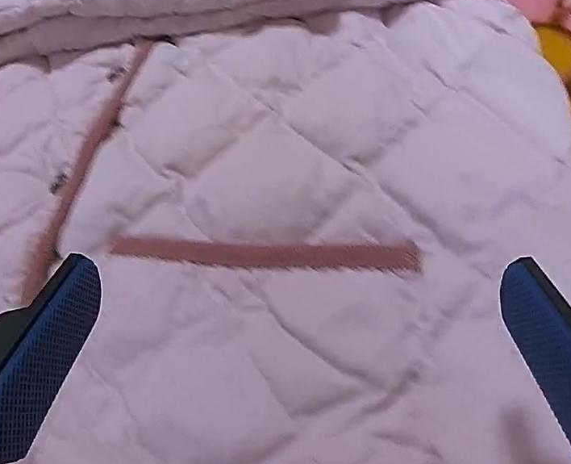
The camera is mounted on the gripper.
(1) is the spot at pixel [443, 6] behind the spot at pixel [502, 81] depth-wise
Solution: Yep
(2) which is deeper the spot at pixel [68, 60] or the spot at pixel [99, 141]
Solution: The spot at pixel [68, 60]
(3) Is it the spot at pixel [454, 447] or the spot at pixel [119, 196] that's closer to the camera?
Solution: The spot at pixel [454, 447]
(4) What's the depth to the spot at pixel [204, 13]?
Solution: Approx. 0.320 m
